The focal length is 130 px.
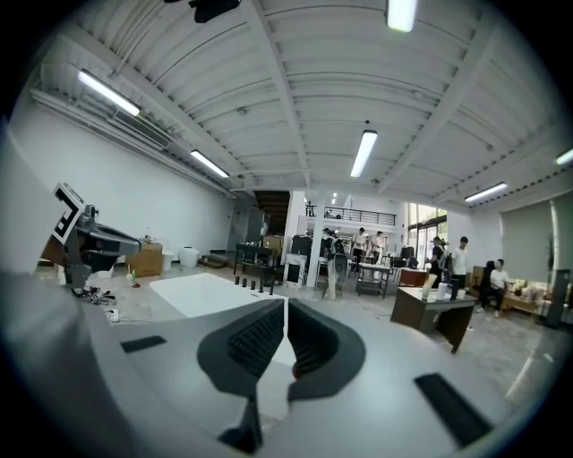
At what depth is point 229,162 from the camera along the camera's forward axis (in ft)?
9.043

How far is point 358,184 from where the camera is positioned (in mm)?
3322

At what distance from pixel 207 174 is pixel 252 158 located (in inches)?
72.05

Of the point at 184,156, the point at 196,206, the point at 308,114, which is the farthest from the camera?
the point at 196,206

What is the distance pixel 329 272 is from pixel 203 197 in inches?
169.24

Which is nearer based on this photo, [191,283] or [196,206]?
[191,283]

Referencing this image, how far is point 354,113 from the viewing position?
1.345 metres

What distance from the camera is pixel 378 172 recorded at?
2.548 meters

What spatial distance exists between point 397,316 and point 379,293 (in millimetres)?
2519

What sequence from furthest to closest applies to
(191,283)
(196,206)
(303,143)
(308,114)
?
1. (196,206)
2. (303,143)
3. (308,114)
4. (191,283)

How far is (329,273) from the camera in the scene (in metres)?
2.764

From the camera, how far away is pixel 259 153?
2633mm

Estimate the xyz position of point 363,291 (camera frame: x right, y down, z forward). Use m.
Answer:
(1.949, 1.527, 3.081)

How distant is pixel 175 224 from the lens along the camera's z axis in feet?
10.318

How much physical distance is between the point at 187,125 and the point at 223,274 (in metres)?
3.328

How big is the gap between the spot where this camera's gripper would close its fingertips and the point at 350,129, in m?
2.412

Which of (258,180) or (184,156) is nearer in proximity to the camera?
(184,156)

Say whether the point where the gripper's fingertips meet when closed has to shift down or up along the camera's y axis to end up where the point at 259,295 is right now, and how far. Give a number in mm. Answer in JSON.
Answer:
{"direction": "down", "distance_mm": 558}

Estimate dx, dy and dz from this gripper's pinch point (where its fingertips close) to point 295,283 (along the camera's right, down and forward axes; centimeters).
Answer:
(20.5, 114.5, 295.7)

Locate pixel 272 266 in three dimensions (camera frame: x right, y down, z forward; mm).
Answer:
(-408, 937, 3650)

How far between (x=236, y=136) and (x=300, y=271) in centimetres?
309.3

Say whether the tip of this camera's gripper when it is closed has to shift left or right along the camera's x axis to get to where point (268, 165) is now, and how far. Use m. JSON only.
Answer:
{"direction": "left", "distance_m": 0.469}

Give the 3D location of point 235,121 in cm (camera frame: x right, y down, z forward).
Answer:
(-82.6, -178.1, 174.1)

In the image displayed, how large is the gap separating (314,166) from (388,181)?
1.695 m

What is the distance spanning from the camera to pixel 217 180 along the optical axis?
3889mm

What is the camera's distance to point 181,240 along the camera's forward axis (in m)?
3.348

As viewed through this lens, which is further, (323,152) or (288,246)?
(288,246)
